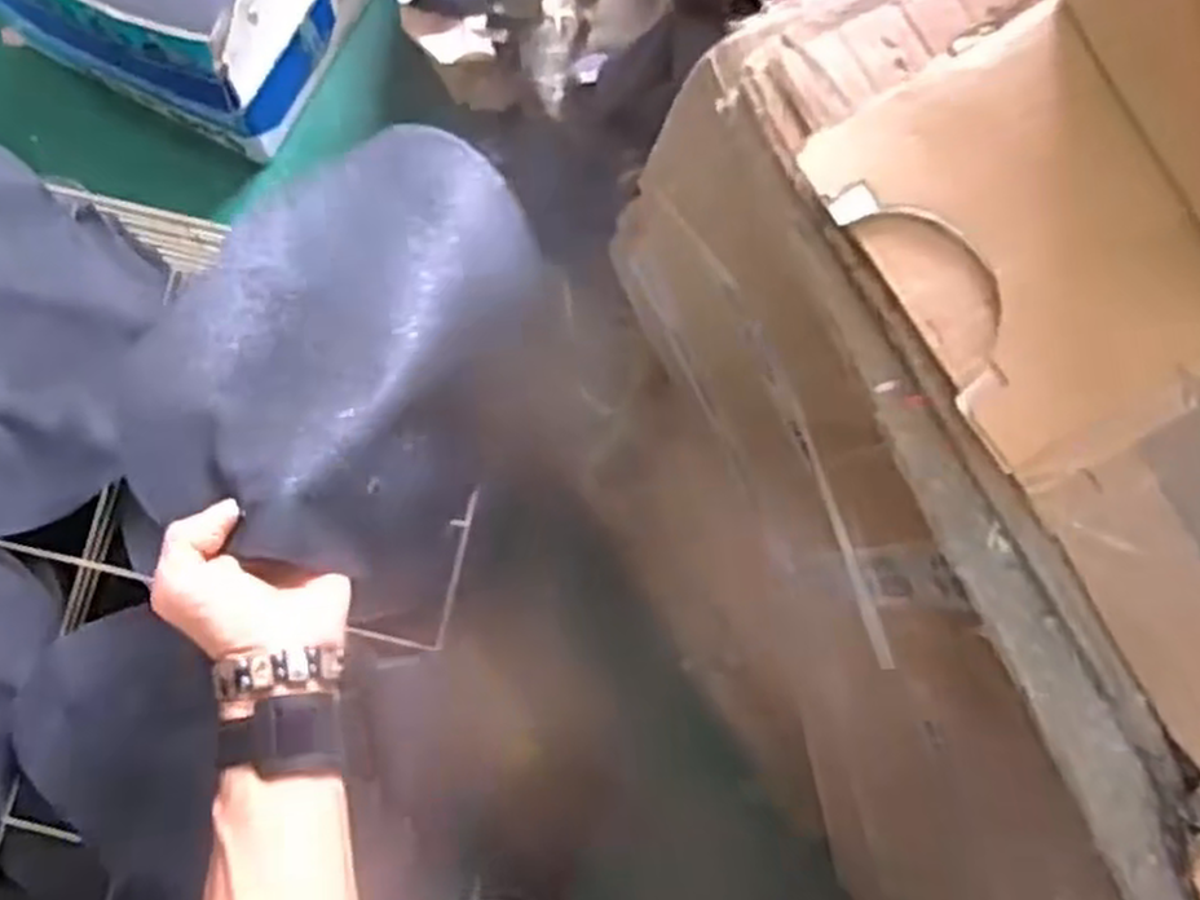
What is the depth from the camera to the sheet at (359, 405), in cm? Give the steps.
Edge pixels: (431, 127), (255, 560)
True span across the line of sight ≈ 30.3 cm
Span in pixels = sqrt((431 - 255)^2 + (560 - 127)^2) = 467 px
Focal length ≈ 1000 px
Depth = focal length * true span / span in pixels = 1000 * 30.3 / 467 = 64.9 cm
